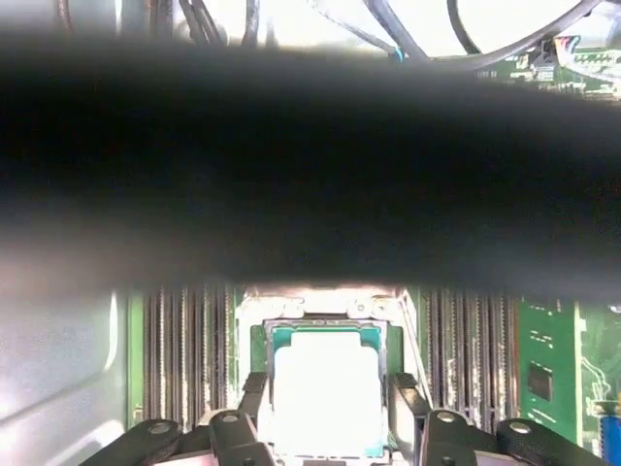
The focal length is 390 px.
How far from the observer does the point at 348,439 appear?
189 millimetres

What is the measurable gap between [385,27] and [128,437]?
163mm

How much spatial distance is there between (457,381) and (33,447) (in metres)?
0.156

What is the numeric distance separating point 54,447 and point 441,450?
13.0 centimetres

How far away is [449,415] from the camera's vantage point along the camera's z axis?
136 millimetres

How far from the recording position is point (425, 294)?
0.529 ft

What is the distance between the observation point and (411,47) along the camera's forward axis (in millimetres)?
145

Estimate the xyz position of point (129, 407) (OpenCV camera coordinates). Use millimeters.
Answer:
(-80, 76, 171)

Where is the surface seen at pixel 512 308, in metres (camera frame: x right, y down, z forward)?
(0.083, 0.029, 0.155)

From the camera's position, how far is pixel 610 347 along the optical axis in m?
0.156

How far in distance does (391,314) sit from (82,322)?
0.404 ft

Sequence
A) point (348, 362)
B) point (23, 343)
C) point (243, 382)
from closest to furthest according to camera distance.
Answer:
point (23, 343), point (243, 382), point (348, 362)

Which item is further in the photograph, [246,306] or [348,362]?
[348,362]

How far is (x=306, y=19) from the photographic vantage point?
0.613ft

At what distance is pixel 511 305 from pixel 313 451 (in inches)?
4.63

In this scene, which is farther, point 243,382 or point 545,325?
point 243,382

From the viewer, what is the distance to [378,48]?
18.2cm

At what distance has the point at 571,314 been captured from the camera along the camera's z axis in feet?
0.416

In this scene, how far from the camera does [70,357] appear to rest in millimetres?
142

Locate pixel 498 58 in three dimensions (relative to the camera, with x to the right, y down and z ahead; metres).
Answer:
(0.078, -0.074, 0.157)

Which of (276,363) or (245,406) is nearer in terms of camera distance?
(245,406)

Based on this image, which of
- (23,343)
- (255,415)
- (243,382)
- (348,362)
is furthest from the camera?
(348,362)

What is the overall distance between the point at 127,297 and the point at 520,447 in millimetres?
160
